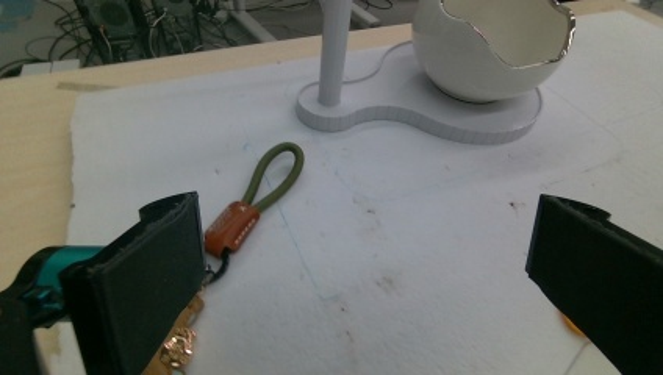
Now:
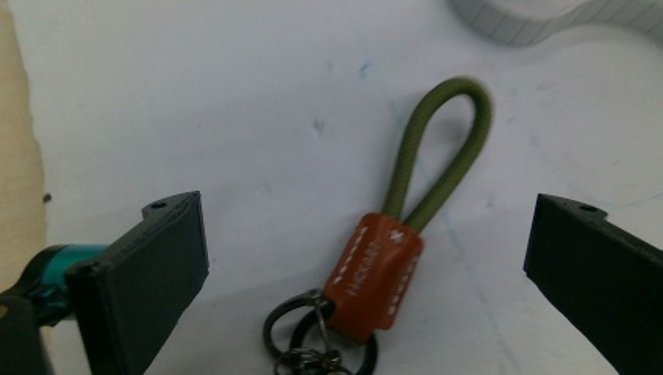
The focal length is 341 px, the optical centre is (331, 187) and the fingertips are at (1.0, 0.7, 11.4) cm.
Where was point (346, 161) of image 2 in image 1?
[229, 185]
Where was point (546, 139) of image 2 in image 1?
[343, 172]
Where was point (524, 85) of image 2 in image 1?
[334, 148]
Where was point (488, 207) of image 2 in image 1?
[305, 203]
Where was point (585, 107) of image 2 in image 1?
[368, 157]
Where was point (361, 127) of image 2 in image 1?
[239, 170]
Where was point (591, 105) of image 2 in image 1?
[372, 156]
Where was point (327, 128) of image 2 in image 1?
[222, 172]
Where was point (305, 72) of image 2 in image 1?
[214, 149]
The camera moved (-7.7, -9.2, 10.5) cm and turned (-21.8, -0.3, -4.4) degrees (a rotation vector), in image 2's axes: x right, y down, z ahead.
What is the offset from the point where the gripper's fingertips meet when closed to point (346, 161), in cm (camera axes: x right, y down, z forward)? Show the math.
In image 1: (229, 185)
Lens distortion: small
Corrected for the turn = (229, 185) rotated by (21.8, 0.3, 4.4) degrees = (228, 40)
Parallax in y = 40 − 161 = -121 px
Pixels from centre = 40 − 187 = -147 px
Depth = (focal length × move down − pixels from centre × move ahead) / parallax = (341 × (-9.2) − (-147) × 10.5) / (-121) = (-3137.2 − (-1543.5)) / (-121) = -1593.7 / (-121) = 13.2 cm
Right of the camera = (x − centre x) × depth / focal length = (346 − 331) × 13.2 / 341 = 0.6 cm
Down from the camera = (y − centre y) × depth / focal length = (161 − 187) × 13.2 / 341 = -1.0 cm
Offset = (right, down, depth) − fingertips = (0.6, -1.0, 13.2) − (1.0, 0.7, 11.4) = (-0.4, -1.7, 1.8) cm
If I closed now, would that point be between the fingertips? no
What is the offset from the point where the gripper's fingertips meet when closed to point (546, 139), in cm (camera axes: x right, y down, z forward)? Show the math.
In image 1: (343, 172)
Lens distortion: small
Corrected for the turn = (343, 172) rotated by (21.8, 0.3, 4.4) degrees = (353, 34)
Parallax in x = 353 − 546 = -193 px
Pixels from centre = 353 − 331 = 22 px
Depth = (focal length × move right − pixels from centre × move ahead) / parallax = (341 × (-7.7) − 22 × 10.5) / (-193) = (-2625.7 − 231) / (-193) = -2856.7 / (-193) = 14.8 cm
Right of the camera = (x − centre x) × depth / focal length = (546 − 331) × 14.8 / 341 = 9.3 cm
Down from the camera = (y − centre y) × depth / focal length = (139 − 187) × 14.8 / 341 = -2.1 cm
Offset = (right, down, depth) − fingertips = (9.3, -2.1, 14.8) − (1.0, 0.7, 11.4) = (8.3, -2.8, 3.4) cm
If I closed now, would that point be between the fingertips? no
